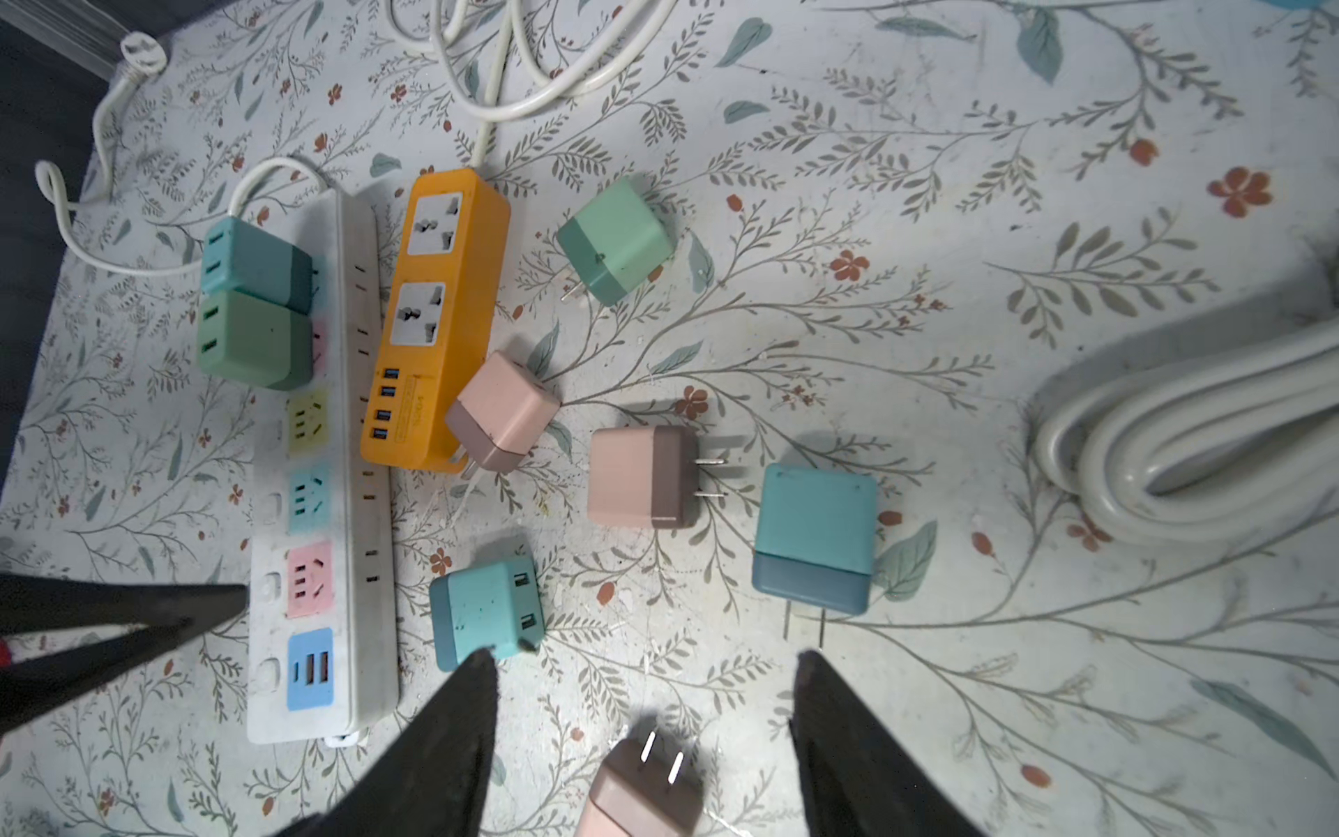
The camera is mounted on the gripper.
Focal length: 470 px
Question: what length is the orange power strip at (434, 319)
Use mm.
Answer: The physical length of the orange power strip at (434, 319) comes to roughly 157 mm.

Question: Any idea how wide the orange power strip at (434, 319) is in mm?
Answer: Edge to edge, the orange power strip at (434, 319) spans 56 mm.

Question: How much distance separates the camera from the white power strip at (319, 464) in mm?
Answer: The white power strip at (319, 464) lies at roughly 268 mm from the camera.

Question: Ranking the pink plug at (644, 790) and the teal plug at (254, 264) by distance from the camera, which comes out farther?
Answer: Between the pink plug at (644, 790) and the teal plug at (254, 264), the more distant from the lens is the teal plug.

